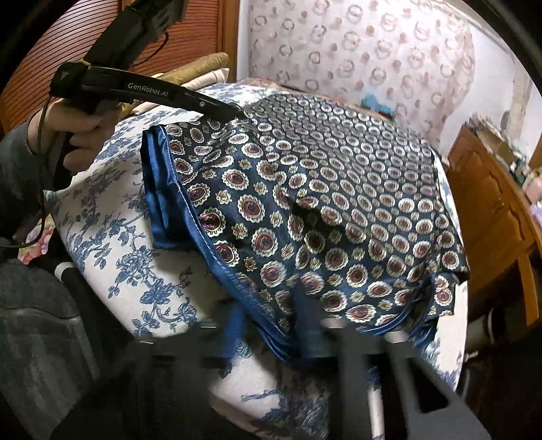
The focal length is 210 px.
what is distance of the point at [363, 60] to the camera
1283 mm

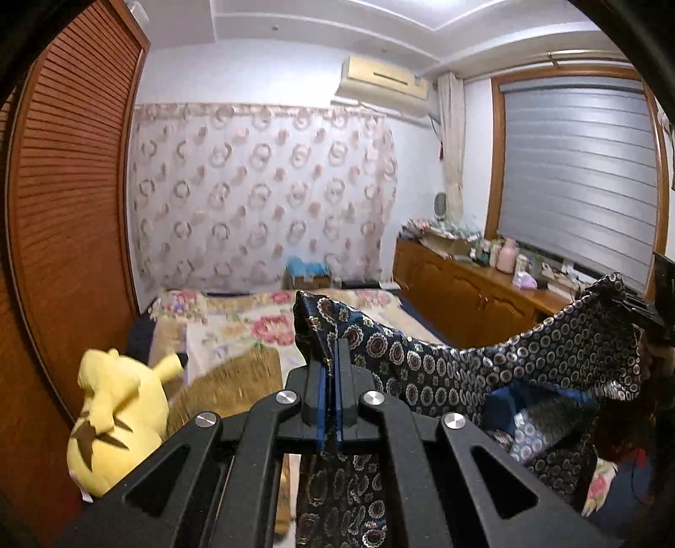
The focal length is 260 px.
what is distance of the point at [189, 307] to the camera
1148 mm

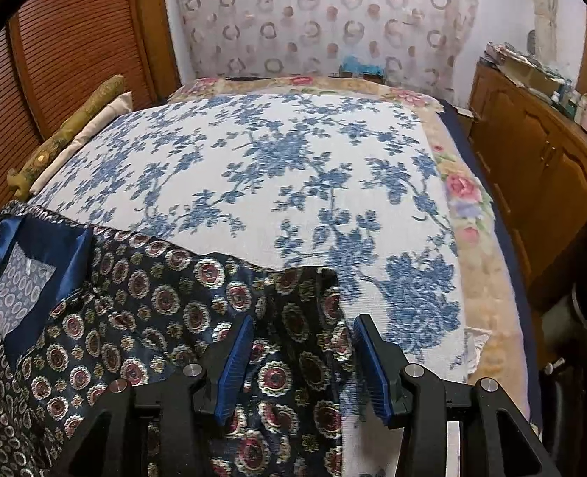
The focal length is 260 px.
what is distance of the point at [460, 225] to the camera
496 mm

